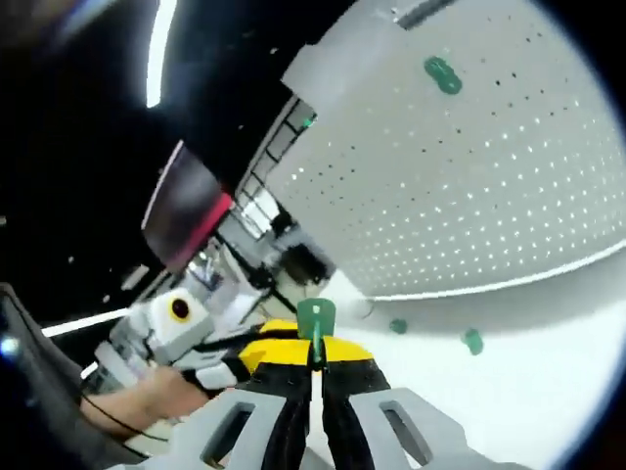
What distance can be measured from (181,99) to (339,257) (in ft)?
8.397

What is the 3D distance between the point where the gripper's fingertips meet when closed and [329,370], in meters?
0.054

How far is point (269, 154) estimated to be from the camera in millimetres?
4498

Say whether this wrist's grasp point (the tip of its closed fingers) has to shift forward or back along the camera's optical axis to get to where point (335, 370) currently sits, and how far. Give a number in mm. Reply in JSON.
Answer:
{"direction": "back", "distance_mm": 55}

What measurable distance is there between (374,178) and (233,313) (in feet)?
2.879

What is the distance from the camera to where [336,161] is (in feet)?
0.925

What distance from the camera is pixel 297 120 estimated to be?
3.531m

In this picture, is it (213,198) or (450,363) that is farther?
(213,198)

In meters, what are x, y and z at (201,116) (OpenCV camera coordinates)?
(-1.545, -1.687, 2.070)

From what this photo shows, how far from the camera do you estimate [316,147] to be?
0.283m

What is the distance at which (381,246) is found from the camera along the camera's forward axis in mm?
350

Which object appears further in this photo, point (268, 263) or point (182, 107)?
point (268, 263)

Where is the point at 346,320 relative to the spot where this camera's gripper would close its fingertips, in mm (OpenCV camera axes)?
(64, 142, 368)

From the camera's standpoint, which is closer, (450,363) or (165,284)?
(450,363)

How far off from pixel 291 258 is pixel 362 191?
8.112ft

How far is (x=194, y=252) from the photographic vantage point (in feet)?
2.518

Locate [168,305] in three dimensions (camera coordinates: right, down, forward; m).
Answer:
(-0.147, 0.062, 0.161)

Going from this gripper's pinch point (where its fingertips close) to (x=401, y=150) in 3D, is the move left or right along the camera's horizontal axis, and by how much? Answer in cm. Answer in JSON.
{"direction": "right", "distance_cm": 9.1}

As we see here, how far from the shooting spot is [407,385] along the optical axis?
24.4 cm

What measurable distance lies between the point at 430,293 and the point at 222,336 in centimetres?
36.3

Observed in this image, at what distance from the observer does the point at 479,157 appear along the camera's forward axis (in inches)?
6.42

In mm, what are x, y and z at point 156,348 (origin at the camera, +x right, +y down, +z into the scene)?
(-158, 104, 138)

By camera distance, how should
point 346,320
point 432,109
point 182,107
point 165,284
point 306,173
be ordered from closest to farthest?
point 432,109 → point 306,173 → point 346,320 → point 182,107 → point 165,284

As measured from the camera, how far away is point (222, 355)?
0.449 ft

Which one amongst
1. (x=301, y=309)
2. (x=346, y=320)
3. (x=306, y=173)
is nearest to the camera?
(x=301, y=309)

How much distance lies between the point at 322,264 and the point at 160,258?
7.033 feet

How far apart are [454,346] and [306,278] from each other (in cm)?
259.5
